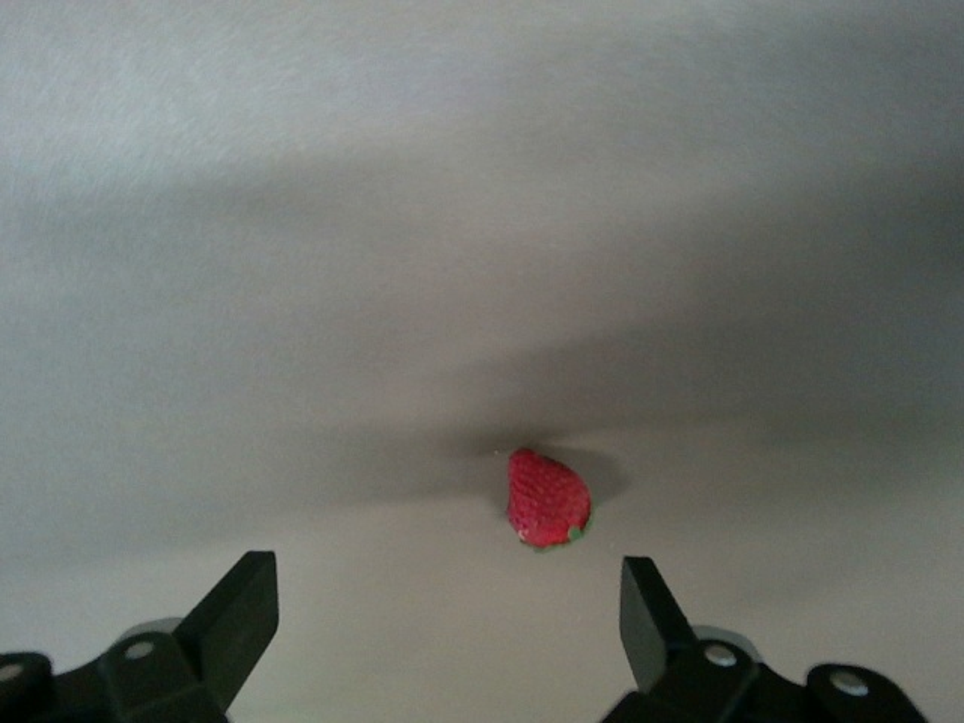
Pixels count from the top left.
Give the fingertip-relative position of the single strawberry at (544, 496), gripper frame. [inches]
right by 1.2 in, up by 0.5 in and forward by 1.7 in
